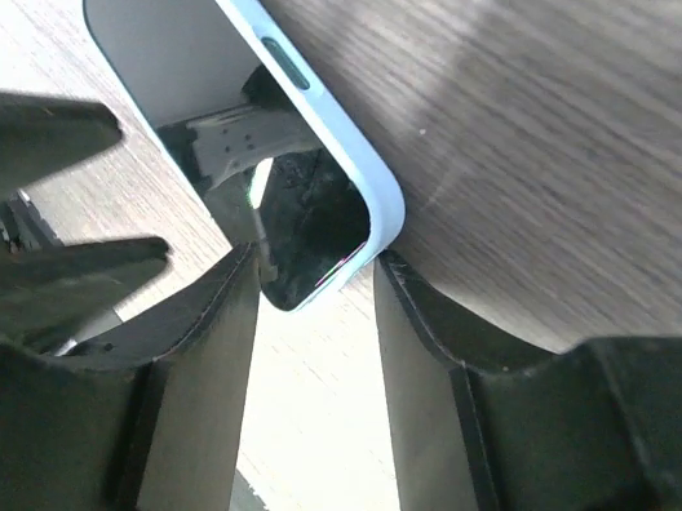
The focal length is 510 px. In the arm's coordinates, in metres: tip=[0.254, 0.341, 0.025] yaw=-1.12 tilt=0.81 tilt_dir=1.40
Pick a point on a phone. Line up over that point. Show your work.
Phone: pixel (284, 169)
Spot straight below the gripper: (317, 260)
Gap right in the picture ≈ -0.013 m
Gap up in the picture ≈ 0.025 m
Picture right, in the arm's axes = (cos(yaw), sin(yaw)) = (cos(-1.12), sin(-1.12)) = (0.436, -0.900)
Picture up, in the arm's axes = (-sin(yaw), cos(yaw)) = (0.900, 0.436)
Move = gap right * picture right + gap up * picture up = -0.013 * (0.436, -0.900) + 0.025 * (0.900, 0.436) = (0.017, 0.023) m
New position = tip + move = (0.254, 0.341) + (0.017, 0.023) = (0.271, 0.364) m
Length of the move = sqrt(0.017^2 + 0.023^2) = 0.029 m
Already lined up (within 0.02 m)? 0.029 >= 0.02, so no
